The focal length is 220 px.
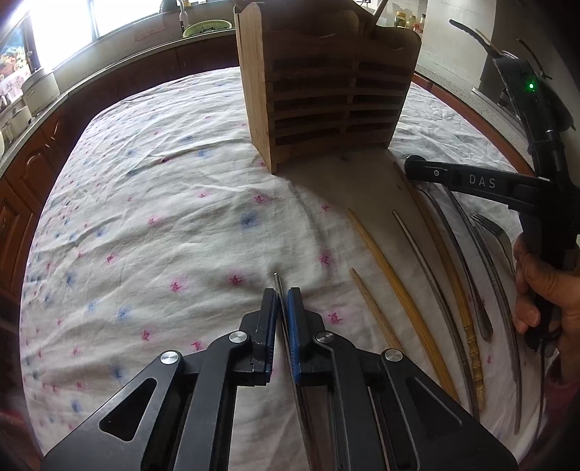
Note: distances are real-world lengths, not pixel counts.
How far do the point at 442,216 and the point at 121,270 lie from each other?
10.52 inches

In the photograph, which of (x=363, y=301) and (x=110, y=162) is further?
(x=110, y=162)

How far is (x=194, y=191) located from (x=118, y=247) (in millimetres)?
79

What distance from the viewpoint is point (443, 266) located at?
0.136m

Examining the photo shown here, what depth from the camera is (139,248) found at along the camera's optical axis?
0.473 feet

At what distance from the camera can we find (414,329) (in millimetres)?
113

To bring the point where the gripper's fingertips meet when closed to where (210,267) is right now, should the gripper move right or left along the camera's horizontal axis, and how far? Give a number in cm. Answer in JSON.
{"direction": "left", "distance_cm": 4.3}

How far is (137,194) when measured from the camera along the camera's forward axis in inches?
6.84

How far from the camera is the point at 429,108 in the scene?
300 mm

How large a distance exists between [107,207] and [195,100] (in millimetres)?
216

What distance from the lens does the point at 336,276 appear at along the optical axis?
13.4 cm

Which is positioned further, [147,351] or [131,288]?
[131,288]

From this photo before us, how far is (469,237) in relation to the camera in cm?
15.0

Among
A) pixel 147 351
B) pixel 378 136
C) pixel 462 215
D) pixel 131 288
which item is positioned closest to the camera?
pixel 147 351

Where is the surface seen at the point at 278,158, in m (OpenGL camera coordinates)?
(-0.001, 0.065, -0.175)

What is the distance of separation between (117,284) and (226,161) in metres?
0.139

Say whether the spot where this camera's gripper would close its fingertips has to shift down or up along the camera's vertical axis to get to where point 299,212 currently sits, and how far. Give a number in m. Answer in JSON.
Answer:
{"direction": "up", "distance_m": 0.053}

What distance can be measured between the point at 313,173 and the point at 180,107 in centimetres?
24.0

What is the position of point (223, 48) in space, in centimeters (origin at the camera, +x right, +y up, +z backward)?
(-29.7, 101.6, -85.5)

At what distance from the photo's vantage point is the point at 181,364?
0.197 feet

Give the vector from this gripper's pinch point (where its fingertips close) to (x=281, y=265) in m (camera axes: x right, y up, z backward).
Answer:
(0.002, 0.018, -0.007)

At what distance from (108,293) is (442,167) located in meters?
0.267

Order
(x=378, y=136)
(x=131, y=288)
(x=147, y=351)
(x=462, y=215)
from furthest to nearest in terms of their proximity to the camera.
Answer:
(x=378, y=136) → (x=462, y=215) → (x=131, y=288) → (x=147, y=351)

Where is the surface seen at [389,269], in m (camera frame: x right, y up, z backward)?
(0.073, -0.021, -0.135)

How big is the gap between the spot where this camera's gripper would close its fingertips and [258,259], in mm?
27

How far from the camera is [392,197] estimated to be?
0.170 meters

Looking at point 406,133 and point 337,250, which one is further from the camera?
point 406,133
